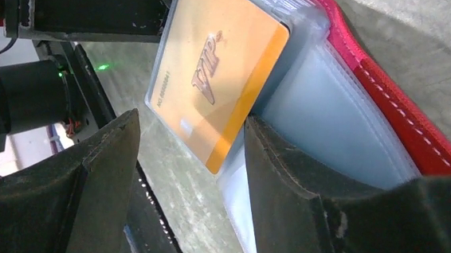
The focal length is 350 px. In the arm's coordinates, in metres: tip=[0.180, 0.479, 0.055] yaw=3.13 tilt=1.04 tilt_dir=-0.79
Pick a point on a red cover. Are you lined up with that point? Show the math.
Red cover: pixel (439, 160)
Spot straight below the gripper: (200, 116)
Offset right in the image ≈ 0.084 m
Offset up in the image ≈ 0.002 m
Image right, in the arm's axes = (cos(yaw), sin(yaw)) = (cos(3.13), sin(3.13)) = (-1.000, 0.012)
Image up, in the arm's axes = (-sin(yaw), cos(yaw)) = (-0.012, -1.000)
Move = offset right * image right + offset up * image up = 0.084 * (-1.000, 0.012) + 0.002 * (-0.012, -1.000) = (-0.084, -0.001) m
New position = tip + move = (0.180, 0.479) + (-0.084, -0.001) = (0.096, 0.478) m
Length of the move = sqrt((-0.084)^2 + (-0.001)^2) = 0.084 m
Lined up (within 0.02 m)? 0.084 >= 0.02, so no
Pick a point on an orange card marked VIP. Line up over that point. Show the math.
Orange card marked VIP: pixel (225, 37)
Spot straight below the gripper: (200, 116)
Offset right in the image ≈ 0.015 m
Offset up in the image ≈ 0.036 m
Image right, in the arm's axes = (cos(yaw), sin(yaw)) = (cos(3.13), sin(3.13)) = (-1.000, 0.012)
Image up, in the arm's axes = (-sin(yaw), cos(yaw)) = (-0.012, -1.000)
Move = offset right * image right + offset up * image up = 0.015 * (-1.000, 0.012) + 0.036 * (-0.012, -1.000) = (-0.015, -0.036) m
New position = tip + move = (0.180, 0.479) + (-0.015, -0.036) = (0.165, 0.443) m
Length of the move = sqrt((-0.015)^2 + (-0.036)^2) = 0.039 m
Lined up to begin with (within 0.02 m)? 0.039 >= 0.02, so no
